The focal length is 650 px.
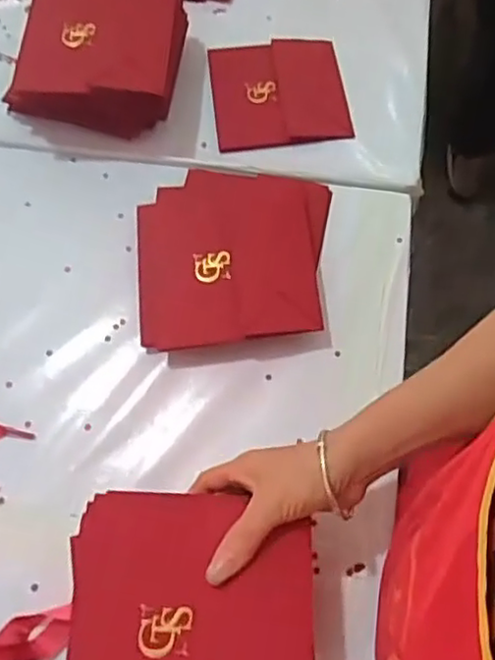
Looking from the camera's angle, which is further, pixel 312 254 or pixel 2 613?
pixel 312 254

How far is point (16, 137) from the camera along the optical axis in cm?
66.7

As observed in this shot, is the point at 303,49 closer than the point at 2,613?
No

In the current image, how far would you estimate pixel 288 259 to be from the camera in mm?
555

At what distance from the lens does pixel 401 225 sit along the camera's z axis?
23.89 inches

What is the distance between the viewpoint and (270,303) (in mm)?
538

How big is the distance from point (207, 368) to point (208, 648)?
22.3 cm

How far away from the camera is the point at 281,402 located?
1.809 ft

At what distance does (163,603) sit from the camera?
0.41 metres

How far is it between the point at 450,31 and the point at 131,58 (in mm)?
903

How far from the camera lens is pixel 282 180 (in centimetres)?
60.3

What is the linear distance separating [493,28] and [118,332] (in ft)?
3.54

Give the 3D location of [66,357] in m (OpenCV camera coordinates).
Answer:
(-0.155, 0.023, 0.576)

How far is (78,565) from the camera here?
43.7cm

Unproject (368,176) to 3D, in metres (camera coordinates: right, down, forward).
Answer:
(0.122, -0.155, 0.634)

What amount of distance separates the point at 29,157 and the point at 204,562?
0.44m

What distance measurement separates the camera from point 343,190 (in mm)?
625

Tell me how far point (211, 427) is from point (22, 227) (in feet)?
0.90

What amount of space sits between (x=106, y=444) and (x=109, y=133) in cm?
31.1

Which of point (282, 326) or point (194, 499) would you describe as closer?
point (194, 499)

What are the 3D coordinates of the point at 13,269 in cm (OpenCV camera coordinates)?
(-21.7, -5.8, 61.8)

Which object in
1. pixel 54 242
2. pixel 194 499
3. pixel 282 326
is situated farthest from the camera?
pixel 54 242

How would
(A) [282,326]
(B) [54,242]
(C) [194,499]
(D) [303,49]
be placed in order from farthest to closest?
(D) [303,49]
(B) [54,242]
(A) [282,326]
(C) [194,499]
